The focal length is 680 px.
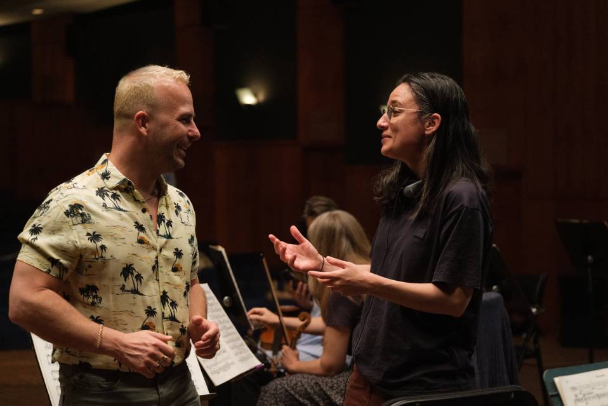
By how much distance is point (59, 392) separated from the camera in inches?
88.4

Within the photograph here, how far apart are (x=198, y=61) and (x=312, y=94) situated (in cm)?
239

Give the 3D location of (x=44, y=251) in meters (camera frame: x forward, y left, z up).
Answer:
(1.70, 0.64, -0.12)

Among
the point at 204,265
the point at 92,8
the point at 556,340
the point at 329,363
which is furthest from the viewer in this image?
the point at 92,8

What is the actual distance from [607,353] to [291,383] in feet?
13.7

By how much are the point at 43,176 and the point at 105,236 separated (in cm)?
1368

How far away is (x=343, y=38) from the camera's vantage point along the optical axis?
9.91 meters

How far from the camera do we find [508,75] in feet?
25.2

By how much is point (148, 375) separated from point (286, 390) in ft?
5.69

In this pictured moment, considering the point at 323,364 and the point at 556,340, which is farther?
the point at 556,340

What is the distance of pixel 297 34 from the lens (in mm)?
10367

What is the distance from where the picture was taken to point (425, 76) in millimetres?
2168

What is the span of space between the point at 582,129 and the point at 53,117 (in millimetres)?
11040

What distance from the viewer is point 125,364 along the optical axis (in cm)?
170

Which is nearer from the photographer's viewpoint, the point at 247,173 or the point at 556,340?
the point at 556,340

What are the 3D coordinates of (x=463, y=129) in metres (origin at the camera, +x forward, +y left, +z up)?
(2.10, -0.49, 0.23)

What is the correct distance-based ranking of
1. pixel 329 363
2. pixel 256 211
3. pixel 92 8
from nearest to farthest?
1. pixel 329 363
2. pixel 256 211
3. pixel 92 8

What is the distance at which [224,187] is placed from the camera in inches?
447

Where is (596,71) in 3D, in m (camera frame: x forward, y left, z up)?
(7.10, -3.04, 1.36)

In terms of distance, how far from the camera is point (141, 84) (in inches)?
75.5

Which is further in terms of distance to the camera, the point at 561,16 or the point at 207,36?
the point at 207,36

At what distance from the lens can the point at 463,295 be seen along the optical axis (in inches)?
75.5

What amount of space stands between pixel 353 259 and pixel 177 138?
1580mm
